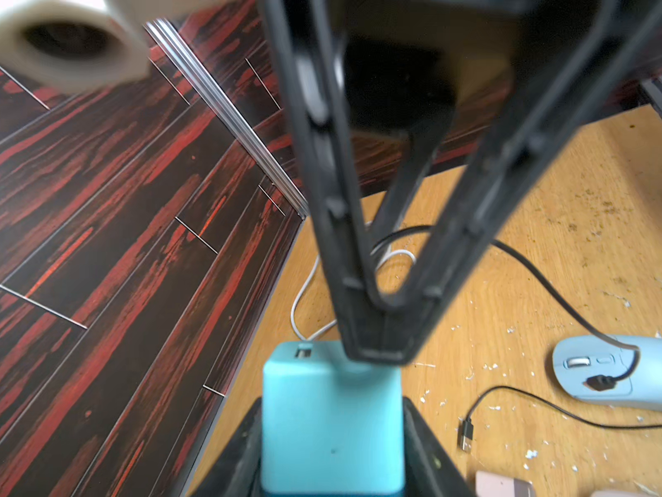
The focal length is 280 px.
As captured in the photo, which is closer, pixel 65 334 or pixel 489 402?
pixel 489 402

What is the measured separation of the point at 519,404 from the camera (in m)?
0.294

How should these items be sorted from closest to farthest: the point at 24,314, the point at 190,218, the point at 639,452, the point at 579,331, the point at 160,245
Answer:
1. the point at 639,452
2. the point at 579,331
3. the point at 24,314
4. the point at 160,245
5. the point at 190,218

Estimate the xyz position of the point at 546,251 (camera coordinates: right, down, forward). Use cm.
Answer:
(28.6, 0.4, 37.4)

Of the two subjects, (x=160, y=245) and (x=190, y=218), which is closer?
(x=160, y=245)

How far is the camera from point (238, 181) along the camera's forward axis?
2.208ft

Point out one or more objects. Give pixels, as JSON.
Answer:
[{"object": "black cable", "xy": [539, 275]}]

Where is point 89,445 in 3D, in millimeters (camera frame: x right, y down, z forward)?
(-343, 261, 387)

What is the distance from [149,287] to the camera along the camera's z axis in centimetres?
48.1

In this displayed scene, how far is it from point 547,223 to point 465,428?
0.933 ft

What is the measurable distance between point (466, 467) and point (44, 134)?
26.48 inches

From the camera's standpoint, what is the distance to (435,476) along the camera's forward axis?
0.059 metres

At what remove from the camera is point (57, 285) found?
0.386 meters

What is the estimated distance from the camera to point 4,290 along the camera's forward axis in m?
0.348

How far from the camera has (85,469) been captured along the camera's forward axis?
1.249 feet

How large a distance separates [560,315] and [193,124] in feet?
2.301

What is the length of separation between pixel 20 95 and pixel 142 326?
35.2cm

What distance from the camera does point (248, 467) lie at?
0.062m
